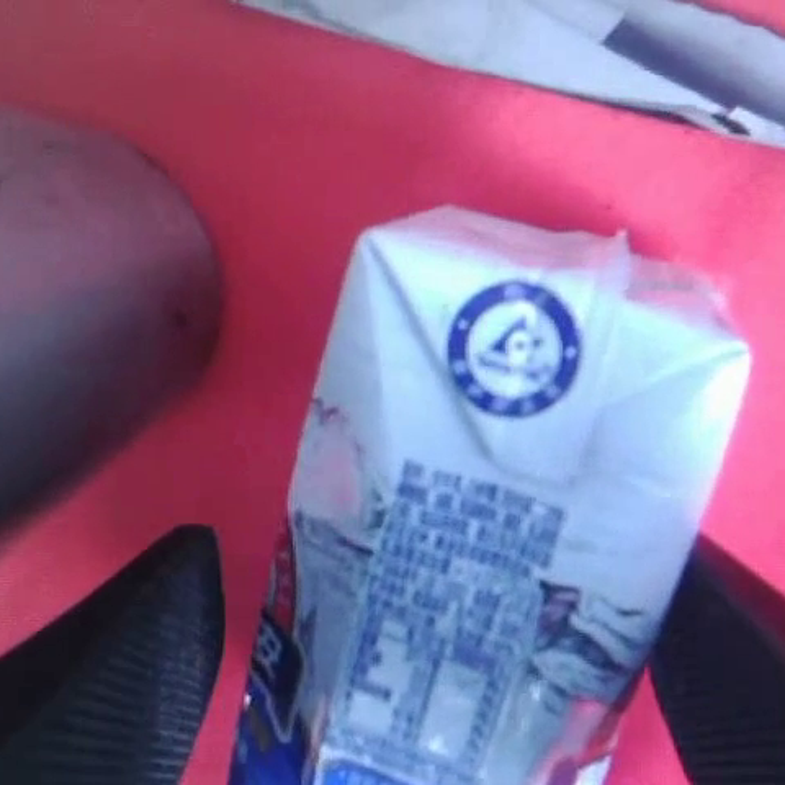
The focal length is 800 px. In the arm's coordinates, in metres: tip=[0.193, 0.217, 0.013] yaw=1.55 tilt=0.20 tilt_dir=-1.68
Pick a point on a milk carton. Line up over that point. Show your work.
Milk carton: at (530, 388)
Spot straight below the gripper: (442, 587)
Gap right in the image ≈ 0.012 m
Gap up in the image ≈ 0.040 m
Image right, in the arm's axes = (cos(yaw), sin(yaw)) = (cos(1.55), sin(1.55)) = (0.021, 1.000)
Image up, in the arm's axes = (-sin(yaw), cos(yaw)) = (-1.000, 0.021)
Move = gap right × image right + gap up × image up = 0.012 × (0.021, 1.000) + 0.040 × (-1.000, 0.021) = (-0.040, 0.013) m
Target = tip + move = (0.193, 0.217) + (-0.040, 0.013) = (0.153, 0.230) m
Length of the move = √((-0.040)² + 0.013²) = 0.042 m
Lined up to begin with (within 0.02 m)? 0.042 ≥ 0.02, so no
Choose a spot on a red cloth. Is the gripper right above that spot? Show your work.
Red cloth: at (301, 138)
Spot straight below the gripper: (442, 587)
Gap right in the image ≈ -0.030 m
Gap up in the image ≈ 0.061 m
Image right, in the arm's axes = (cos(yaw), sin(yaw)) = (cos(1.55), sin(1.55)) = (0.021, 1.000)
Image up, in the arm's axes = (-sin(yaw), cos(yaw)) = (-1.000, 0.021)
Move = gap right × image right + gap up × image up = -0.030 × (0.021, 1.000) + 0.061 × (-1.000, 0.021) = (-0.062, -0.029) m
Target = tip + move = (0.193, 0.217) + (-0.062, -0.029) = (0.131, 0.188) m
Length of the move = √((-0.062)² + (-0.029)²) = 0.068 m
Lined up (within 0.02 m)? 0.068 ≥ 0.02, so no
